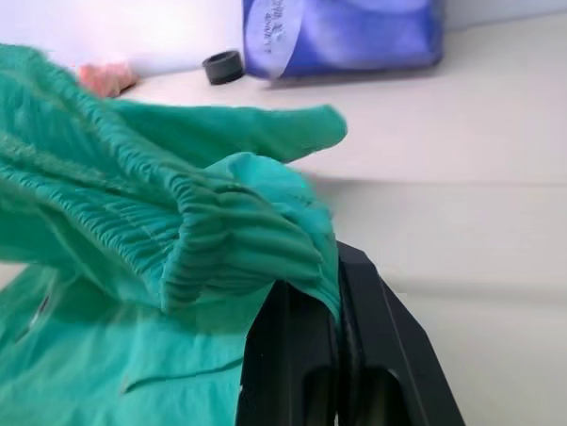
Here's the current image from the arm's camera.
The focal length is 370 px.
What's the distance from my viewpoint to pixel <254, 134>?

around 19.1 cm

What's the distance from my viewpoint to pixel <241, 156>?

around 12.9 cm

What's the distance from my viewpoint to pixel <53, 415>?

around 15.8 cm

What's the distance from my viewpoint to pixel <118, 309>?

around 19.4 cm

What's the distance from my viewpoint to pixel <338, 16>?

around 42.8 cm

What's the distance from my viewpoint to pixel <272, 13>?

around 46.6 cm

